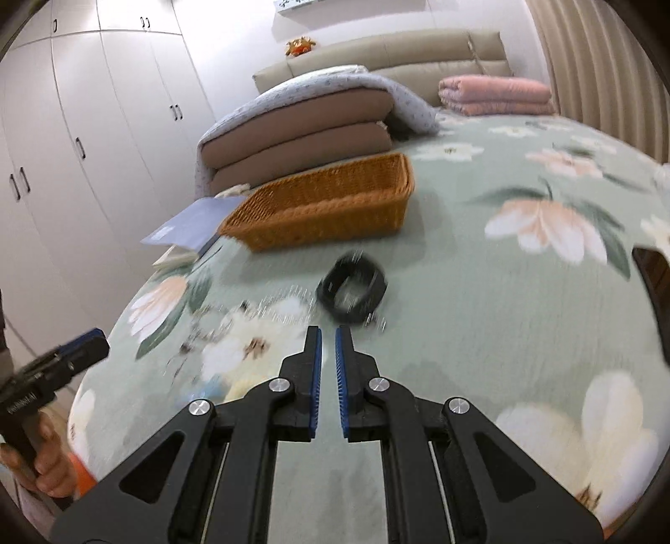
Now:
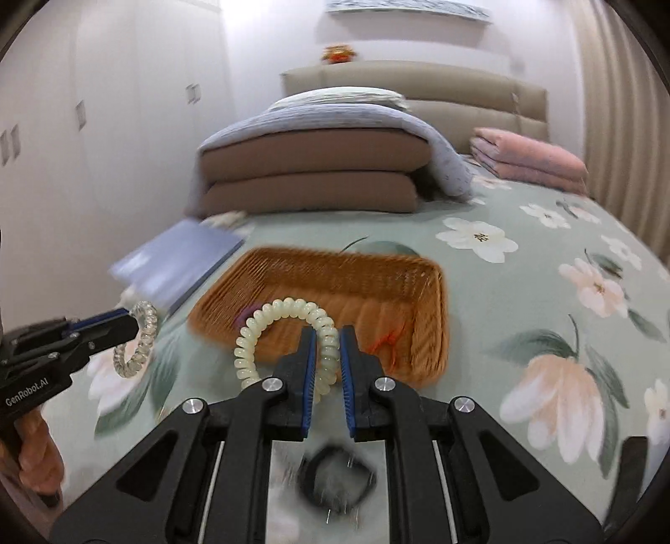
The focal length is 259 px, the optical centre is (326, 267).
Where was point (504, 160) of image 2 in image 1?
[469, 100]
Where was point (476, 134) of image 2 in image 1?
[441, 86]
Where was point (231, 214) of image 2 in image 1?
[238, 186]
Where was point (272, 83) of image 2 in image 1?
[246, 86]
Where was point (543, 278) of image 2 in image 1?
[509, 162]
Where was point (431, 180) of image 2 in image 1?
[402, 124]
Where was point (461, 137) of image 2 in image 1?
[430, 94]
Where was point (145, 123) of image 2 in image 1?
[139, 146]
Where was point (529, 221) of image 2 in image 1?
[496, 135]
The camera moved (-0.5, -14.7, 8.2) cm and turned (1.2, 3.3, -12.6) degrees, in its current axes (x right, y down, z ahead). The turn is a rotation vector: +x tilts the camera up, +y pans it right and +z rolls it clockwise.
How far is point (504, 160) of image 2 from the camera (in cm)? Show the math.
Same point in image 1: (469, 100)
Lens distortion: too large to triangulate
Depth by eye ≈ 92.3 cm
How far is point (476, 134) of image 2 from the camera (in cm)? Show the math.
Same point in image 1: (441, 86)
Lens distortion: too large to triangulate
Depth by eye ≈ 119.0 cm
